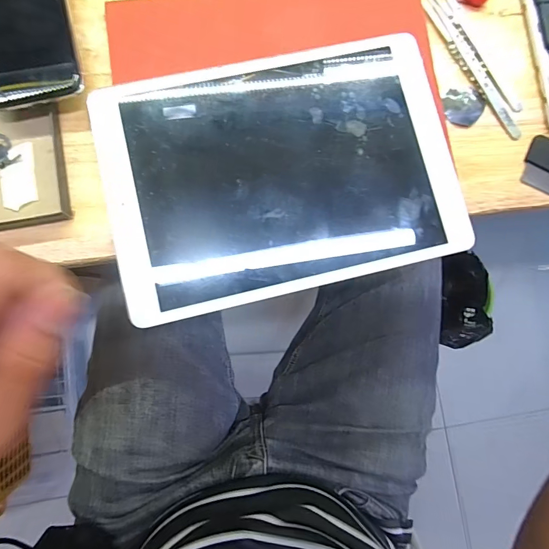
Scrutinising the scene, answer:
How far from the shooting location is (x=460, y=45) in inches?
10.84

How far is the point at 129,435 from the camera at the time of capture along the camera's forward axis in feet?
1.165

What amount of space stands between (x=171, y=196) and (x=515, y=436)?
0.914m

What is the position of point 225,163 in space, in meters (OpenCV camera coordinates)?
(-0.034, -0.079, 0.249)

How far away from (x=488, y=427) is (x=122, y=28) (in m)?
1.015

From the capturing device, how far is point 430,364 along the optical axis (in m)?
0.452

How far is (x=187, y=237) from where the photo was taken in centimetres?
24.6

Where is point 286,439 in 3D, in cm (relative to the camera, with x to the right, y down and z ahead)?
(1.3, 17.9, 41.0)

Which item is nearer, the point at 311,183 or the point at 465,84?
the point at 311,183

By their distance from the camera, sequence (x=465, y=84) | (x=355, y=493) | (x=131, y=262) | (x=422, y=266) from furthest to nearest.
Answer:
(x=422, y=266) > (x=355, y=493) > (x=465, y=84) > (x=131, y=262)

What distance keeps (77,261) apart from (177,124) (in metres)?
0.120

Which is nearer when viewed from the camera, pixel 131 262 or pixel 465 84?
pixel 131 262

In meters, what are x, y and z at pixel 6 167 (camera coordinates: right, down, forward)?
(-0.191, -0.076, 0.246)

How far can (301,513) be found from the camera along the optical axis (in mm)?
330

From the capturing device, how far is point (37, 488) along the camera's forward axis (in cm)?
74.7

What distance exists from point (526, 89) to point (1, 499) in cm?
91.3

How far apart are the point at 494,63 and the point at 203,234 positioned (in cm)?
26.5

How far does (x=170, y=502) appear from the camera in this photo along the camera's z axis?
13.99 inches

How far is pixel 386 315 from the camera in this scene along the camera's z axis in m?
0.448

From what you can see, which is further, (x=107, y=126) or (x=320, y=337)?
(x=320, y=337)

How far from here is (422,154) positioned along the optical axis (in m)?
0.262

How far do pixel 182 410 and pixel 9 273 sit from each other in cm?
28.8

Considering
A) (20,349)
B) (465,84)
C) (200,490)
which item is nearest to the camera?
(20,349)
